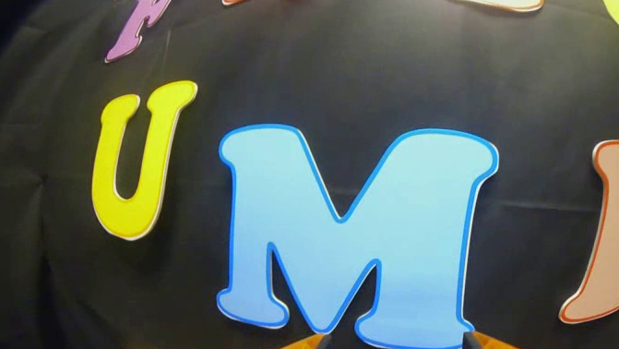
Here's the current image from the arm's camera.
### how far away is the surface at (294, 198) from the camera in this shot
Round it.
13 in.

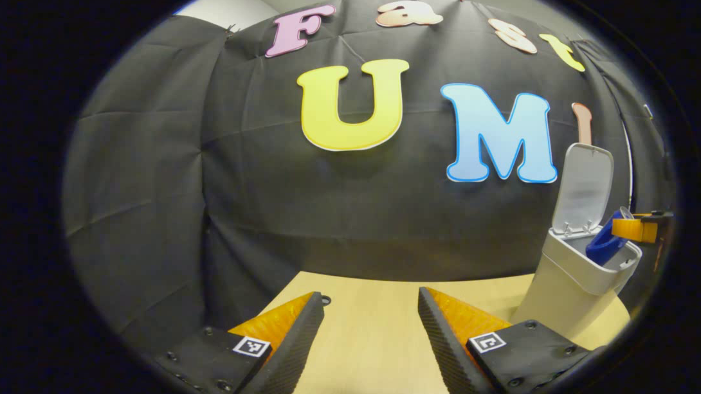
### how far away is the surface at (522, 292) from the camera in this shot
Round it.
16 in.

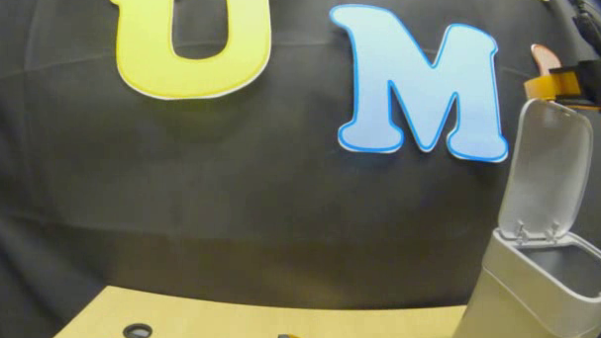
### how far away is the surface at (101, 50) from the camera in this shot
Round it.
21 in.

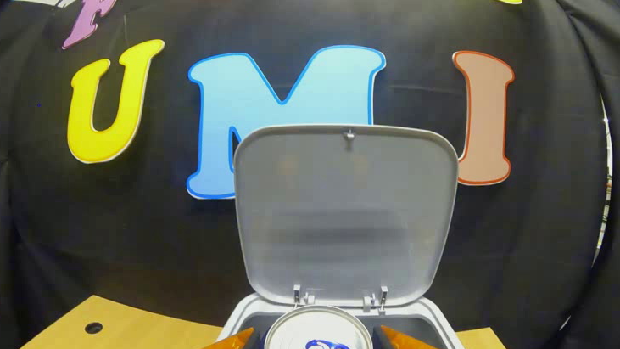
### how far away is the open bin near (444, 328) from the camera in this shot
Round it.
7 in.

